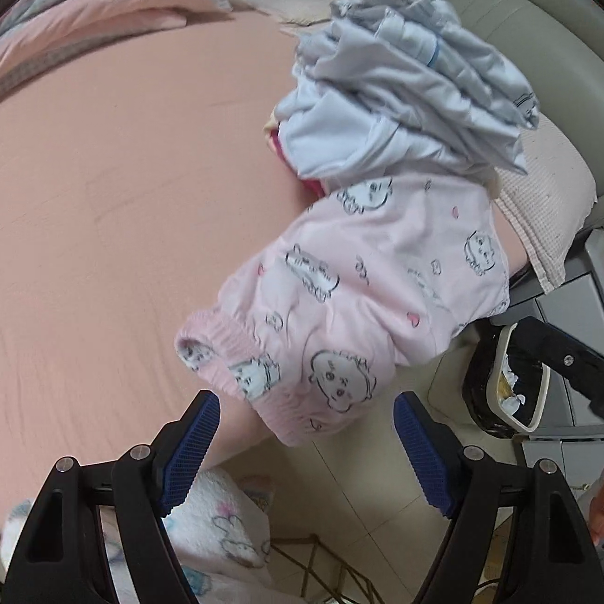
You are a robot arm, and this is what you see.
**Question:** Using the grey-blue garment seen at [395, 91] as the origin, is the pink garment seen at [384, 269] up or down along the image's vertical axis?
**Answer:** Down.

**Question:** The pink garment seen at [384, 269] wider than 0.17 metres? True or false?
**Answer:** False.

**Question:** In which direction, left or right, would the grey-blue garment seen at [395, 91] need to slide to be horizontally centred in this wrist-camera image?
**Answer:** Left.

